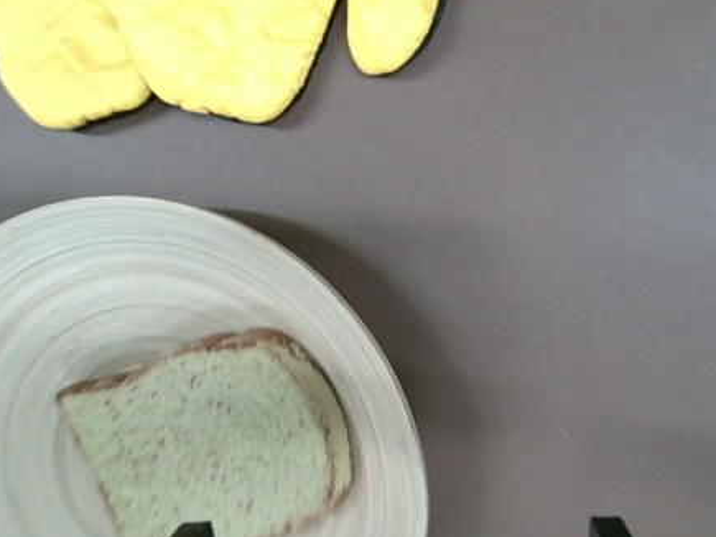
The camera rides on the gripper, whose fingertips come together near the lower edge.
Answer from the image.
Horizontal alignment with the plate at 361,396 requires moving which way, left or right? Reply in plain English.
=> For alignment with the plate at 361,396, the direction of travel is left.
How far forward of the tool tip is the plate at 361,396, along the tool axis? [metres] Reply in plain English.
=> Moving straight along its axis, the tool tip reaches the level of the plate at 361,396 after 0.139 metres.
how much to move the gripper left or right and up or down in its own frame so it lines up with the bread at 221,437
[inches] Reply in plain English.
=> To center the bread at 221,437 on the tool axis, the gripper moves 3.8 inches to the left and 1.0 inches down.
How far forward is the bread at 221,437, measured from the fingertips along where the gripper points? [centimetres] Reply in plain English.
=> The bread at 221,437 lies ahead of the gripper tips, along the gripper axis, by 14.6 centimetres.
